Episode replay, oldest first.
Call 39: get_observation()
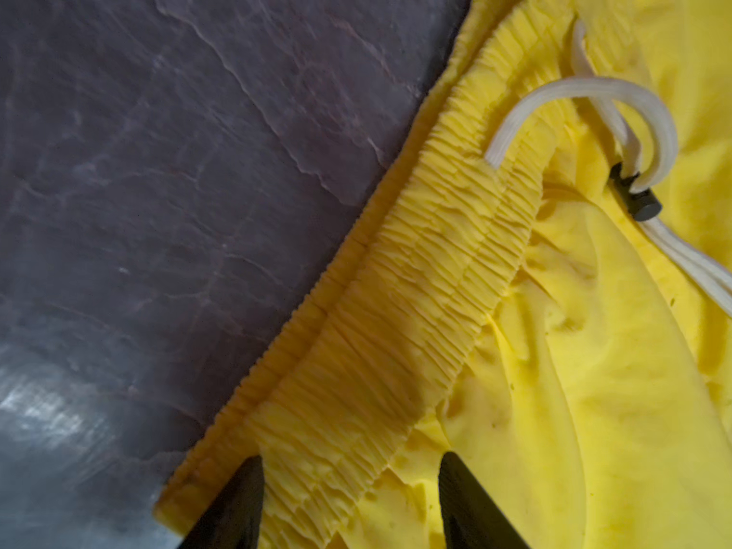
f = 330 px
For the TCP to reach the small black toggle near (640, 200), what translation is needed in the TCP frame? right: 4.3in, up: 2.4in, forward: 2.3in
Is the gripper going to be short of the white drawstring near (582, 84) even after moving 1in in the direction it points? yes
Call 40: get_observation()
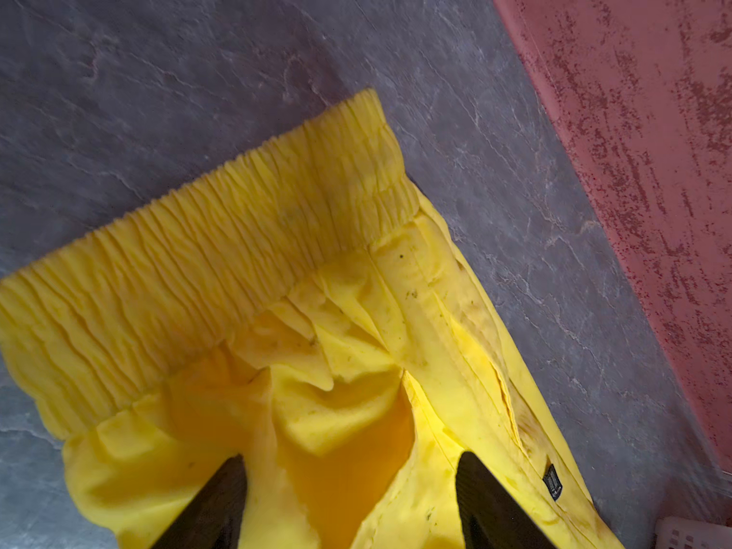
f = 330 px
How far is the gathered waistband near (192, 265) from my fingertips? approximately 4.3in
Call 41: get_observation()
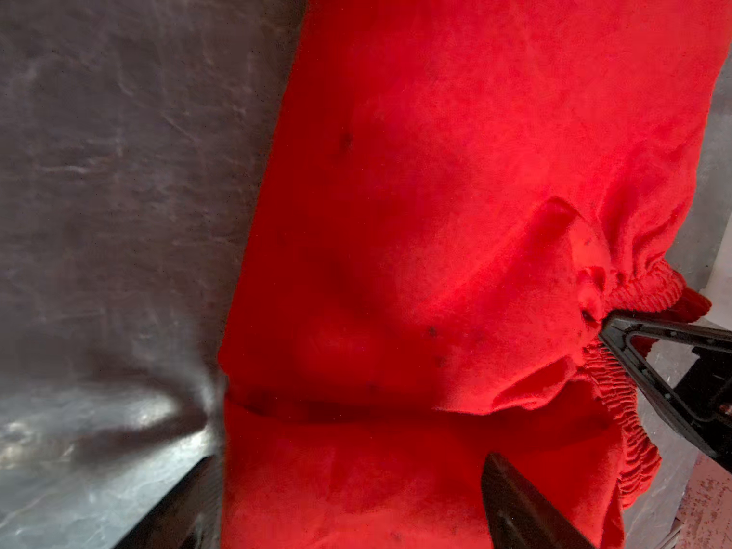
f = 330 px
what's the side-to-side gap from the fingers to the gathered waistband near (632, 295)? right: 6.8in
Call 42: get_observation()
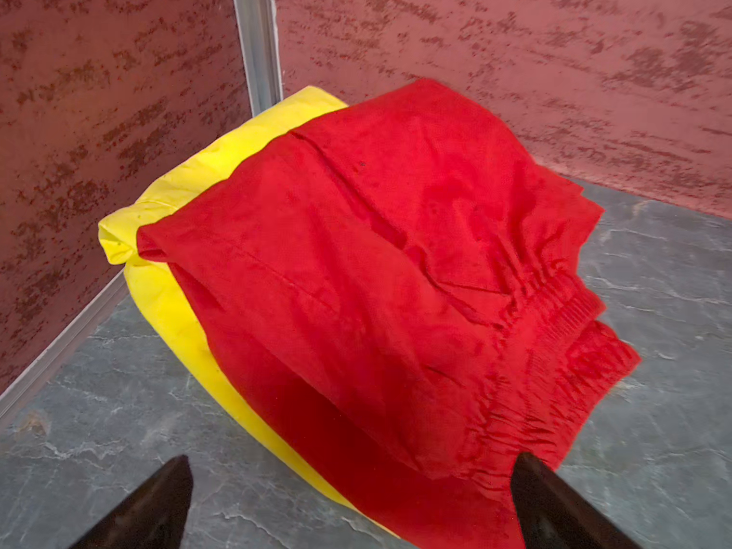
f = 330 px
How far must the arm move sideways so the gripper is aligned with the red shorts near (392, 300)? right: 0.9in
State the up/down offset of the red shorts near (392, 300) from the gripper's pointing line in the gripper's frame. up: 0.2in
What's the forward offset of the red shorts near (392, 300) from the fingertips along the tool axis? approximately 3.5in
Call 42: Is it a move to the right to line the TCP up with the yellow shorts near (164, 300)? no
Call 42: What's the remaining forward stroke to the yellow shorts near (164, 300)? approximately 5.0in
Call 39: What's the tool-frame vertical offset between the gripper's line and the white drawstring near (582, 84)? up: 3.7in
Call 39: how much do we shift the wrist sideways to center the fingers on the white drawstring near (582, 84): right: 2.9in
